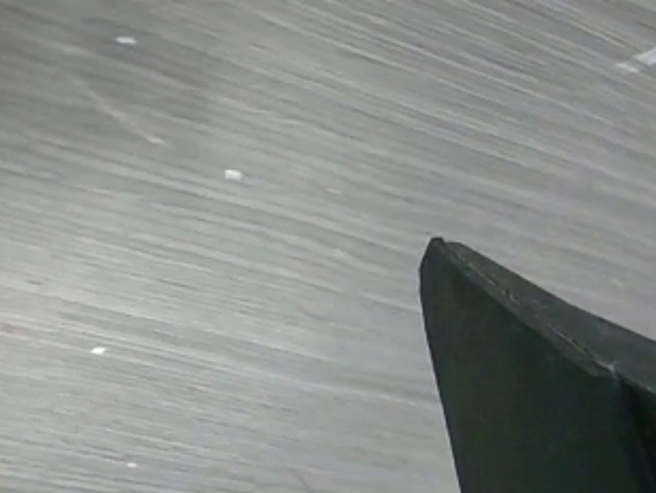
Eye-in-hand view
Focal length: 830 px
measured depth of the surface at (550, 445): 10.4 centimetres
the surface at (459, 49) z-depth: 28.6 centimetres
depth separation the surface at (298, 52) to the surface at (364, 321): 4.1 centimetres
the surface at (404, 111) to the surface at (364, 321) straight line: 7.6 centimetres
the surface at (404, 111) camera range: 28.6 centimetres
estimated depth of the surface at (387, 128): 28.6 centimetres
